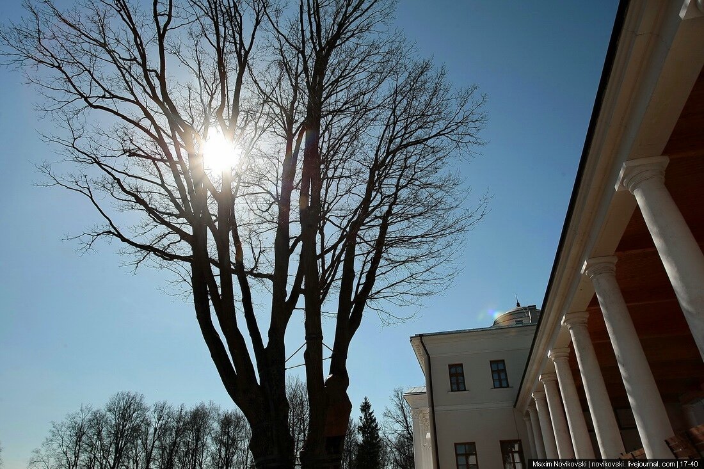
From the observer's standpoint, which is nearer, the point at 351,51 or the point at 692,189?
the point at 692,189

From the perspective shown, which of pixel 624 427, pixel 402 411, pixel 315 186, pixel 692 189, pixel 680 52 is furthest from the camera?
pixel 402 411

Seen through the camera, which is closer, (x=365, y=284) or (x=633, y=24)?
(x=633, y=24)

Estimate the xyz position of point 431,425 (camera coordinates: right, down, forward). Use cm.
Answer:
(375, 905, 2105)

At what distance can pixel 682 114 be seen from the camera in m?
5.06

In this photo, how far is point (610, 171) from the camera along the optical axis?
559cm

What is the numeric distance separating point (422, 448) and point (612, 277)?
25056mm

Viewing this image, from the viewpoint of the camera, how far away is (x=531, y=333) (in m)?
22.5

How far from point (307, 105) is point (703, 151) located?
253 inches

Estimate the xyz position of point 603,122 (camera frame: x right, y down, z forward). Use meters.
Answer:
(2.88, -1.28, 5.09)

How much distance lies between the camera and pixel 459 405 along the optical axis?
21391mm

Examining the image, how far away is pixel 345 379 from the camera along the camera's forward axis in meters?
7.71

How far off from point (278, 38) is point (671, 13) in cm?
727

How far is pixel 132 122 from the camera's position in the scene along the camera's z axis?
8.77 metres

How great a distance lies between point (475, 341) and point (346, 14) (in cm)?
1796

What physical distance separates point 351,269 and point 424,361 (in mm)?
16742

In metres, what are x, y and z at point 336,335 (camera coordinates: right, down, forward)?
(-0.27, 1.84, 8.06)

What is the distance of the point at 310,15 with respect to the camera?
9.11 m

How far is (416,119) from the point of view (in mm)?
9914

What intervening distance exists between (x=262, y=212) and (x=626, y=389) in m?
7.47

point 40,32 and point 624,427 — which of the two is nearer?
point 40,32

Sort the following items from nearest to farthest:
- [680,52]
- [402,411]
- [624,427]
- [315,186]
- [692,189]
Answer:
[680,52] < [692,189] < [315,186] < [624,427] < [402,411]

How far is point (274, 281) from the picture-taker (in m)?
8.03
